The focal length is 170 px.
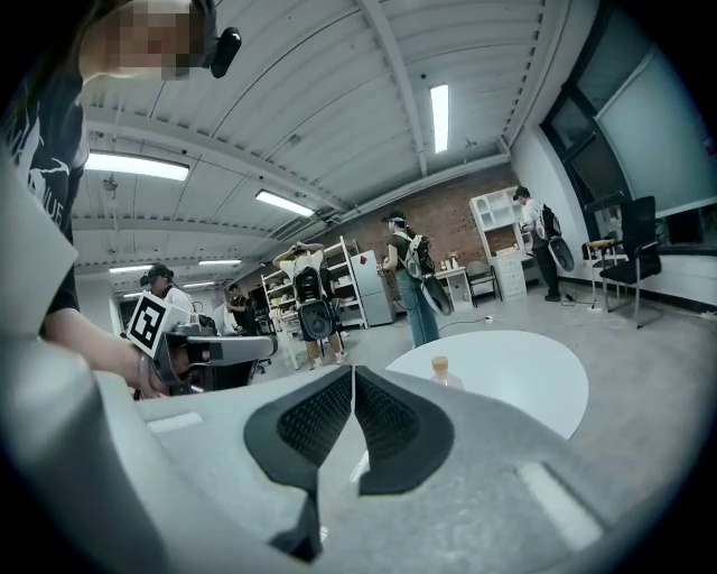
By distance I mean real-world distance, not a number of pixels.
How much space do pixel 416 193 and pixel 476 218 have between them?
1.34m

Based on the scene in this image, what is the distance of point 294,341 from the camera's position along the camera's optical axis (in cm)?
374.5

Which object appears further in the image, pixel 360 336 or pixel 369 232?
pixel 369 232

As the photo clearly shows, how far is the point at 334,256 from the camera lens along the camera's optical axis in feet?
13.37

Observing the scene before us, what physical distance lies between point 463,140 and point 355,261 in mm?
3076

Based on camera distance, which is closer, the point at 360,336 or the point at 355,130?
the point at 355,130

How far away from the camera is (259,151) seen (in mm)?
1666

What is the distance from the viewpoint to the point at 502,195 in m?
2.38

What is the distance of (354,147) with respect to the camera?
2103 mm

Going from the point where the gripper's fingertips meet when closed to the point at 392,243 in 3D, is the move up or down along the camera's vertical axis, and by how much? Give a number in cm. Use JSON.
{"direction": "up", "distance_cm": 45.5}

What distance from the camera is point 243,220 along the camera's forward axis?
3.09 m

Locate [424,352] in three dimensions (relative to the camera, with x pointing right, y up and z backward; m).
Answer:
(0.235, -0.242, -0.539)

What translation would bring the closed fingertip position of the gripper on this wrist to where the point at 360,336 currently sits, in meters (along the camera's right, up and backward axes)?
(0.082, -0.929, -2.876)

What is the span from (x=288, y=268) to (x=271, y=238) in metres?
2.63

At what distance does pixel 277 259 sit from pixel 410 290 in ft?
5.50

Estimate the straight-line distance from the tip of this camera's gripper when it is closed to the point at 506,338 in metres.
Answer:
0.55

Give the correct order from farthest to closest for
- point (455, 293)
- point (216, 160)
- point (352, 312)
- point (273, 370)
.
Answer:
point (352, 312) → point (455, 293) → point (273, 370) → point (216, 160)

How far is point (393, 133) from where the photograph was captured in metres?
1.95

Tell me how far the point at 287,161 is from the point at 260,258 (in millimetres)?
3707

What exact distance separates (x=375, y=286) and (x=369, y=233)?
1.34m

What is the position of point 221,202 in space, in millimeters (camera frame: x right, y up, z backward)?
(-2286, 1362, -2277)

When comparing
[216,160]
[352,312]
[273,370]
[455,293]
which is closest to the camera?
[216,160]

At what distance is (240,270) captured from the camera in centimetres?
501.5

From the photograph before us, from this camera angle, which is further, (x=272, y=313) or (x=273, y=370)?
(x=272, y=313)

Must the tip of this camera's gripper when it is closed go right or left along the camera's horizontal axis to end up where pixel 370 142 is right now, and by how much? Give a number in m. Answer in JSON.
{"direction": "right", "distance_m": 0.216}

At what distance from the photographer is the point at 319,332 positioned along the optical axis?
6.159 feet

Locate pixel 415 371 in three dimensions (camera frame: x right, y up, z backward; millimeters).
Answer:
(181, -273, -470)
